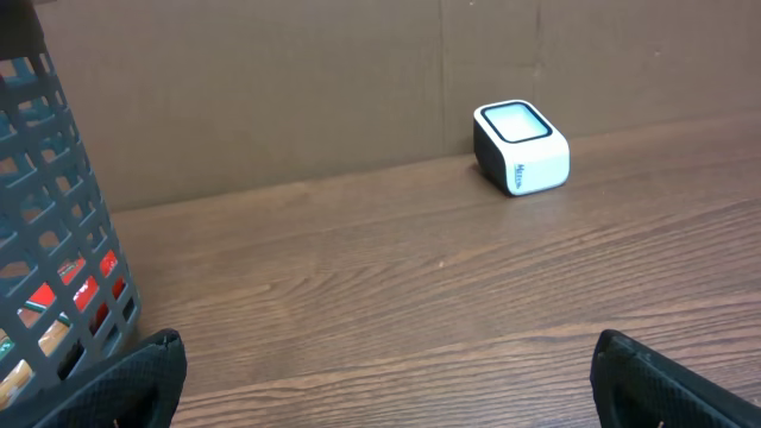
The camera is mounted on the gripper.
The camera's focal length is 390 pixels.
Looking down the gripper's axis, the fingertips are behind the grey basket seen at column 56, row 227 by one hundred thirty-five millimetres.
Laterally, the grey basket lies away from the gripper tips by one hundred ninety-nine millimetres to the left.
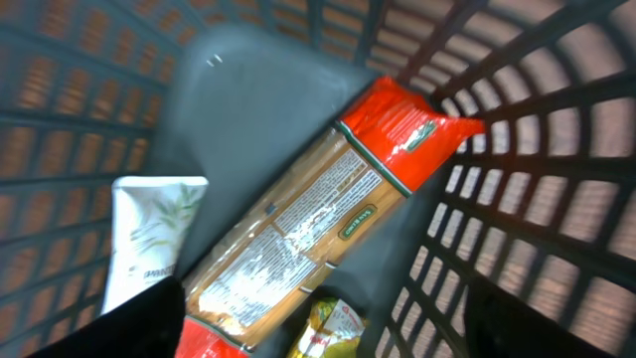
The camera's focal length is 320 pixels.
Looking down the gripper's axis, the fingertips are behind the packet seen at column 372, row 159 by one hundred thirty-one millimetres.
Laterally, the white tube lies away from the gripper tips by one hundred sixteen millimetres to the left.
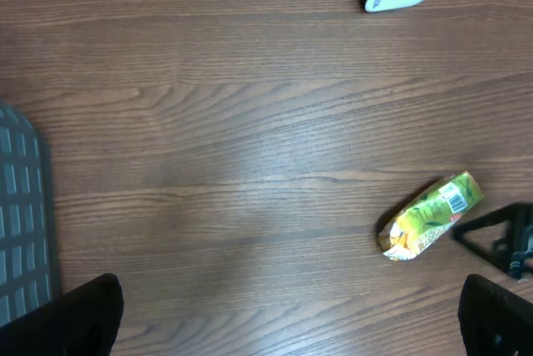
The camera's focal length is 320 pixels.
Looking down the gripper's axis, the fingertips are behind the packet seen at column 432, row 213 by two hundred sixty-three millimetres.
Laterally, the packet seen at column 432, row 213 lies away from the gripper tips by one hundred eighty millimetres to the right.
